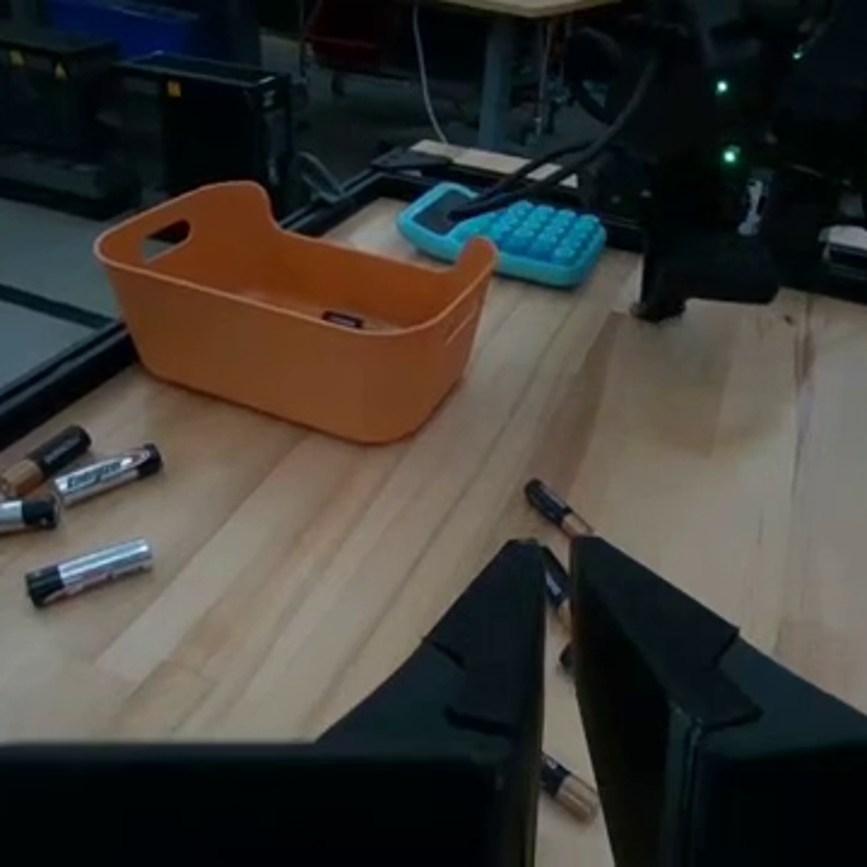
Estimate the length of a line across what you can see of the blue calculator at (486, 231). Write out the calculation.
Actual size ≈ 16.1 cm
Endpoints: (402, 212), (599, 257)
Size in the image = √((599 - 402)² + (257 - 212)²) = 202 px
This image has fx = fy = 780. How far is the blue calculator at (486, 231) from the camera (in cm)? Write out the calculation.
Distance from the camera = focal length · actual size / size in the image = 780 · 16.1 / 202 = 62.2 cm
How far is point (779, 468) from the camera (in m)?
0.44
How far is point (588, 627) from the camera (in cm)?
9.2
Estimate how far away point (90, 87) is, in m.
2.40
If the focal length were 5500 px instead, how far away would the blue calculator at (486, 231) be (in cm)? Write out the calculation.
Distance from the camera = focal length · actual size / size in the image = 5500 · 16.1 / 202 = 438.4 cm
